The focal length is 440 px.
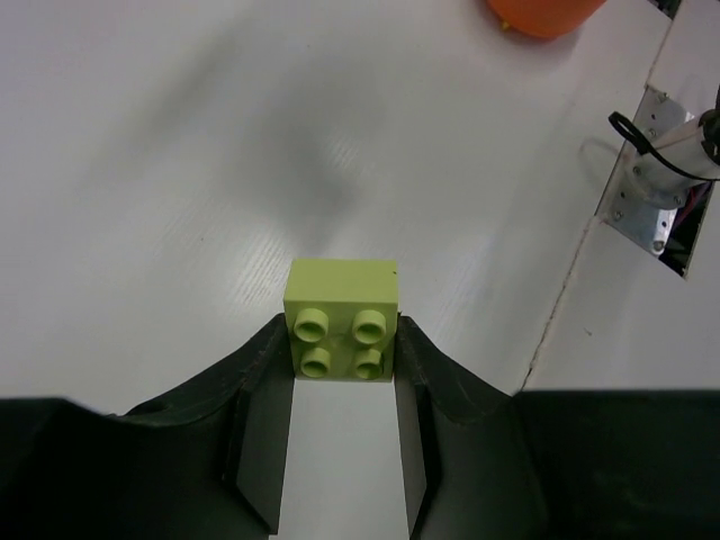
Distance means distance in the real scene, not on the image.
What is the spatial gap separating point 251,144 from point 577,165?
1.155ft

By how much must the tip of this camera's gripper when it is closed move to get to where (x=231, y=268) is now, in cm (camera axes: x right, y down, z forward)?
(-10.5, -2.0, 22.1)

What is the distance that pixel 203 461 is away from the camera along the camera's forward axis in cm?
6.1

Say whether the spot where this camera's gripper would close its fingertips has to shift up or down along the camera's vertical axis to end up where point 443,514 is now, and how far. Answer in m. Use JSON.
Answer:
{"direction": "down", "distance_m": 0.020}

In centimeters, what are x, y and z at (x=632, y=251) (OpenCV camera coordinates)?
(29.4, -2.1, 47.8)

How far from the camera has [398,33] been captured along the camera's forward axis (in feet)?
1.51

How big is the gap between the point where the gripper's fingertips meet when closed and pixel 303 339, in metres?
0.03

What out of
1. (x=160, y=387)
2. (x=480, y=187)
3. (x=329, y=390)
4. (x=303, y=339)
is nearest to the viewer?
(x=303, y=339)

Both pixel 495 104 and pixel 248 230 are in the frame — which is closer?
pixel 248 230

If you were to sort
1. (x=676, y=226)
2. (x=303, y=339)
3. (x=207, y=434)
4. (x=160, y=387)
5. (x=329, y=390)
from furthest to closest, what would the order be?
(x=676, y=226)
(x=329, y=390)
(x=160, y=387)
(x=303, y=339)
(x=207, y=434)

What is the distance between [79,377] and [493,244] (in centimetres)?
37.5

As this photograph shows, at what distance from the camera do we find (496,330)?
0.42m

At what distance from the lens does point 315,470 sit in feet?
1.17

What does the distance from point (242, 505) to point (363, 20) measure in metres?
0.48

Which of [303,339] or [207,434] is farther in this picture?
[303,339]

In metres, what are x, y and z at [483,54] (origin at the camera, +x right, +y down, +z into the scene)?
(0.132, -0.239, 0.485)

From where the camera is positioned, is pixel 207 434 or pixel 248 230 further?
pixel 248 230

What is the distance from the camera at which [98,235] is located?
0.35 m

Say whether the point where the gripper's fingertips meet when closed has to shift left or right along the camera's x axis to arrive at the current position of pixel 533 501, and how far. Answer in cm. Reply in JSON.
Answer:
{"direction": "right", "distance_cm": 2.1}

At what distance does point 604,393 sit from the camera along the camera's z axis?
0.03 m

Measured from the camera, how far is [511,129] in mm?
474

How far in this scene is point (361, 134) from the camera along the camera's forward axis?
0.43 meters

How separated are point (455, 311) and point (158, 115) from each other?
12.51 inches

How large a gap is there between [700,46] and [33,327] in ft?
2.64

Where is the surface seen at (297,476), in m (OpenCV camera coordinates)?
(-0.053, 0.165, 0.351)

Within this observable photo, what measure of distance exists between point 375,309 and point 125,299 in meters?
0.29

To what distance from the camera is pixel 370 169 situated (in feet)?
1.38
